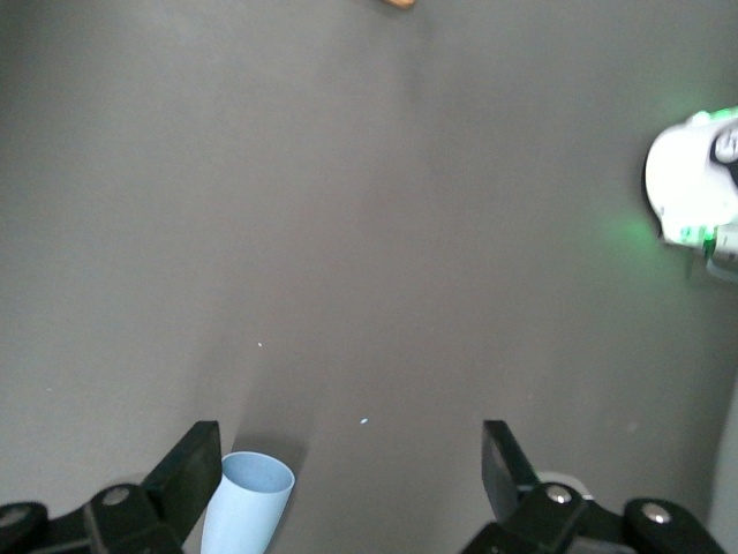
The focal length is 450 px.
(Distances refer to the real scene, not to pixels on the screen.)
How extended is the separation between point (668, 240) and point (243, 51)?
609 mm

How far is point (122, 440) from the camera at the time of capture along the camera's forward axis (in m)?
0.456

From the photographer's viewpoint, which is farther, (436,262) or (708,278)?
(708,278)

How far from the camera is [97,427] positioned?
17.70 inches

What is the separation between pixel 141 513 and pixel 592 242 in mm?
625

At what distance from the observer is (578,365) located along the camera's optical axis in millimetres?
600

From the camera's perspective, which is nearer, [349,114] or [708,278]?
[349,114]

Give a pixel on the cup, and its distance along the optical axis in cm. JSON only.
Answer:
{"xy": [245, 506], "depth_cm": 41.9}

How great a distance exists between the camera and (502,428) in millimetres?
140

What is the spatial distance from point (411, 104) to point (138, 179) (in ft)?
1.041

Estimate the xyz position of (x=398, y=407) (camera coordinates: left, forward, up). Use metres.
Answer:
(-0.031, 0.533, -0.154)

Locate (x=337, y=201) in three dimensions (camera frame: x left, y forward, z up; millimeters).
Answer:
(40, 514, 89)

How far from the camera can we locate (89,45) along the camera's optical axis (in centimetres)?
44.6

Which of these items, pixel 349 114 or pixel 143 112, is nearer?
pixel 143 112

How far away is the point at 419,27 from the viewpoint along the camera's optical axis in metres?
0.540

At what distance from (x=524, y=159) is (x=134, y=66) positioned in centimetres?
46.4

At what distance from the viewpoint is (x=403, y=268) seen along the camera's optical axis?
534 mm

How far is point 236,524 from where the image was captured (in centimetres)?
42.5
